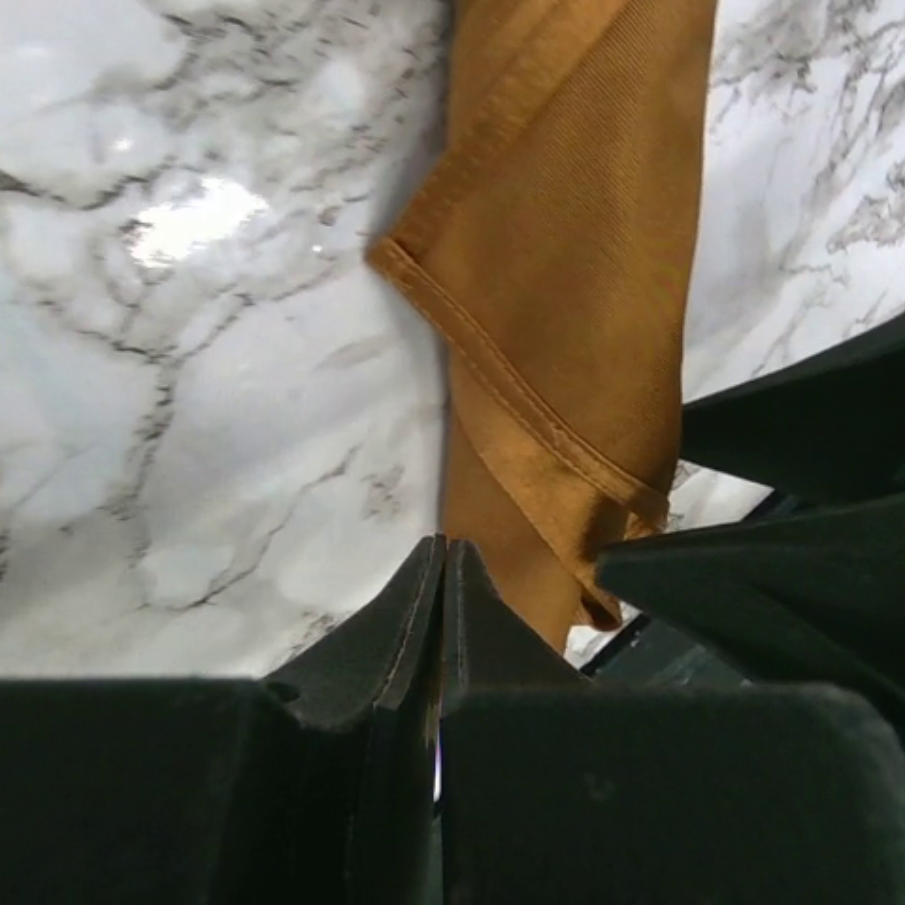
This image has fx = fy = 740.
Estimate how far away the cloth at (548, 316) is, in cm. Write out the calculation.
Real size ≈ 5.9 cm
Opposite edges: (416, 305), (681, 328)
Apparent size = √((681 − 416)² + (328 − 305)²) = 266 px
Distance = focal length × real size / apparent size = 740 × 5.9 / 266 = 16.4 cm
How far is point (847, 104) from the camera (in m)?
0.26
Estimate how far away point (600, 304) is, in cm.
15.6
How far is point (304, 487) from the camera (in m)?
0.18
